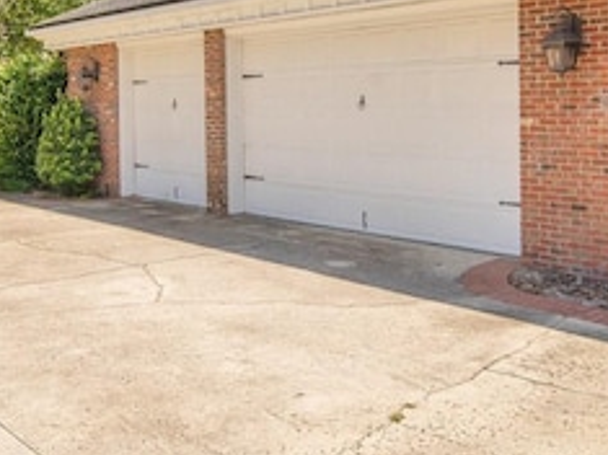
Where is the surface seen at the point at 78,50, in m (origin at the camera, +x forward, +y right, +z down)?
(13.32, -3.91, -3.10)

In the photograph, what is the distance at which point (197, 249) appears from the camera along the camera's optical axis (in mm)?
8291

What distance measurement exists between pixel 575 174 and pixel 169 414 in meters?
4.09

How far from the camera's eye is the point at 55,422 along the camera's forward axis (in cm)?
409

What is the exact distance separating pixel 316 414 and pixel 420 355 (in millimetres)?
1088

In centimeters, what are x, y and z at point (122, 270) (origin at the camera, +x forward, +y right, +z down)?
(740, -168, 36)

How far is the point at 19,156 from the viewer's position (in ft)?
45.9

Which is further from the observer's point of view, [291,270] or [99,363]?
[291,270]

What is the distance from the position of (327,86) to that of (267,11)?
1140 mm

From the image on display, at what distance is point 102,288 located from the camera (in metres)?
6.75

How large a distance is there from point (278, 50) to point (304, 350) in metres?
5.53

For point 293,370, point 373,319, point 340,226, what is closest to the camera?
point 293,370

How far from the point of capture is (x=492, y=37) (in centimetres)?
735

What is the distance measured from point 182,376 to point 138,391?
0.31 meters

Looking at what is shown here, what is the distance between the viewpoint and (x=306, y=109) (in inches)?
374

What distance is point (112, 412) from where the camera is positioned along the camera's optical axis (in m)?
4.21

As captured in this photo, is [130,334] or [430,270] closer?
[130,334]

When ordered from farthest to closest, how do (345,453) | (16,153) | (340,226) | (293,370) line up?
(16,153) > (340,226) > (293,370) > (345,453)

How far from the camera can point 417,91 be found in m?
8.13

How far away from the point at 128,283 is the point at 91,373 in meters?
2.20

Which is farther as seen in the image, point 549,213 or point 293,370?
point 549,213

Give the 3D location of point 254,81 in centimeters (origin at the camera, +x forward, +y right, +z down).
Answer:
(1016, -65, -195)

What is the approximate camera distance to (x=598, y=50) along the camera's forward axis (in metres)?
6.29
